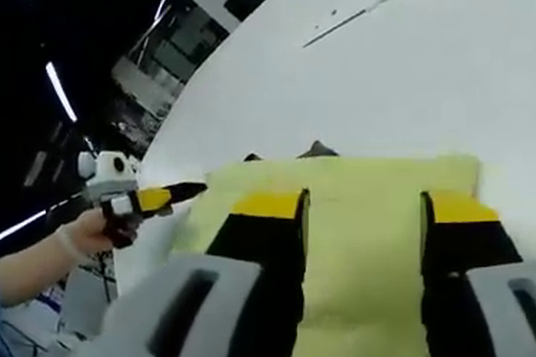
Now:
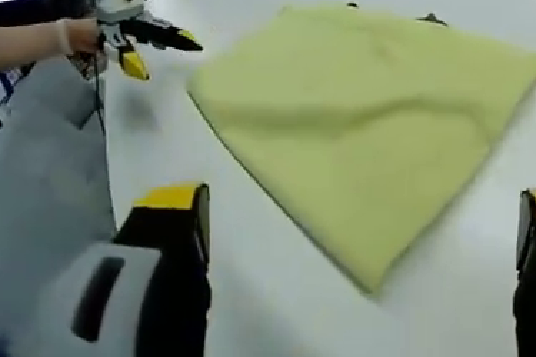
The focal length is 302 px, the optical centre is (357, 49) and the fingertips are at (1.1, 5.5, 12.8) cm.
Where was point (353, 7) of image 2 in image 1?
[253, 161]
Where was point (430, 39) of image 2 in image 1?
[329, 177]
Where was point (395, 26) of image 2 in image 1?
[290, 173]
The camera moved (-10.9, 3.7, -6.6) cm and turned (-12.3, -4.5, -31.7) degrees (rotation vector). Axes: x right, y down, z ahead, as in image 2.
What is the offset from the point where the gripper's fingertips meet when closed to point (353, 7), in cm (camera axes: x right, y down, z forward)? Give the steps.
In image 1: (253, 161)
Lens distortion: too large to triangulate
Depth ~ 37.4 cm
Right of the camera = (x - centre x) * depth / focal length = (353 - 357) * 37.4 / 302 = -0.5 cm
Down from the camera = (y - centre y) * depth / focal length = (7 - 49) * 37.4 / 302 = -5.2 cm
Offset = (right, down, depth) - fingertips = (-0.5, -5.2, 37.4) - (1.1, 5.5, 12.8) = (-1.6, -10.7, 24.6) cm
Between the fingers? no
